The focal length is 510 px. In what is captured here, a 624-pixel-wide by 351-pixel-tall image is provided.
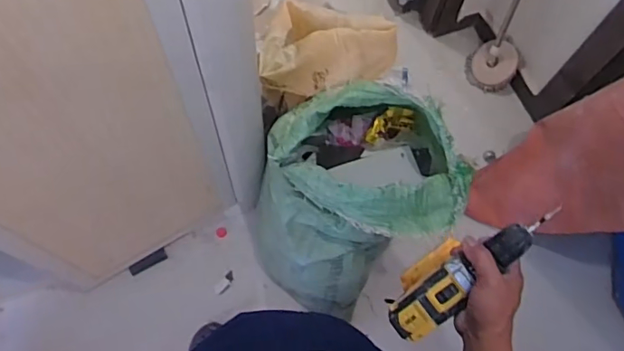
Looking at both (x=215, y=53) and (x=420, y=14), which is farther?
(x=420, y=14)

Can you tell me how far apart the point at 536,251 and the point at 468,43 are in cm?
82.2

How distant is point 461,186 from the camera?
1.05 meters

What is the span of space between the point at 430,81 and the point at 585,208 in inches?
29.83

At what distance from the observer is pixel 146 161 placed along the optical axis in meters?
1.11

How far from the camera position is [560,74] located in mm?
1589

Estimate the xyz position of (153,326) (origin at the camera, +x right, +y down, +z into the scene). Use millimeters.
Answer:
(-477, 453, 1536)

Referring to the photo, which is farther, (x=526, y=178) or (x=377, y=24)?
(x=526, y=178)

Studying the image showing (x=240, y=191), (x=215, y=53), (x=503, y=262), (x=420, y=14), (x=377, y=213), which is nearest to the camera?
(x=503, y=262)

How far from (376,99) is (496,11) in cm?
89.6

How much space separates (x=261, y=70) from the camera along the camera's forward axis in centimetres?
126.1

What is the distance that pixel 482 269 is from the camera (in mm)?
581

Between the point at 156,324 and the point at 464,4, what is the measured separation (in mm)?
1483

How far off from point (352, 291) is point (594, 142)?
0.75m

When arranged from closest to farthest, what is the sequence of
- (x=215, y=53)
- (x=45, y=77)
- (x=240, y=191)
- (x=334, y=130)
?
(x=45, y=77) < (x=215, y=53) < (x=334, y=130) < (x=240, y=191)

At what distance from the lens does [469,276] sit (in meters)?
0.60

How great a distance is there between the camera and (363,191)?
3.330ft

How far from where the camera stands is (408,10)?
1.91 metres

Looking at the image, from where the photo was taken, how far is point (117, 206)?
3.990 feet

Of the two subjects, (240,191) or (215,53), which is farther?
(240,191)

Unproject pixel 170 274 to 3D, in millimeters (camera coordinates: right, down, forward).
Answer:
(-433, 303, 1563)

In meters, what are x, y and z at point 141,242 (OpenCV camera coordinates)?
(-0.476, 0.188, 1.427)

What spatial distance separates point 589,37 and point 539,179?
16.69 inches
